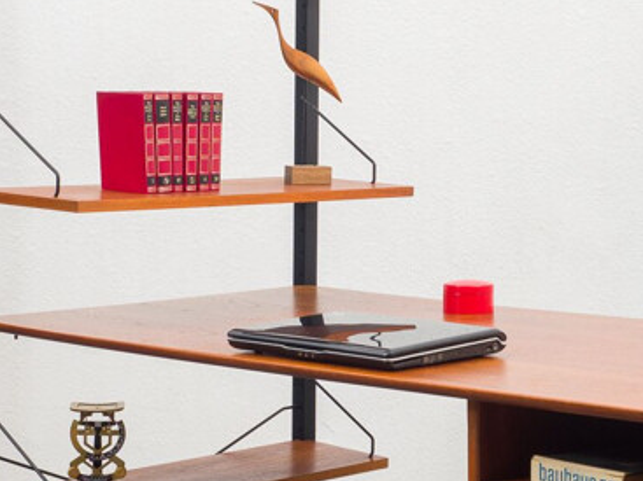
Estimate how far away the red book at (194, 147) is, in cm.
353.5
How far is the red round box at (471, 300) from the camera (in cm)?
347.5
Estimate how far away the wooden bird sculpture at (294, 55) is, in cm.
377.1
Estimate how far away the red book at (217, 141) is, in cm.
358.0
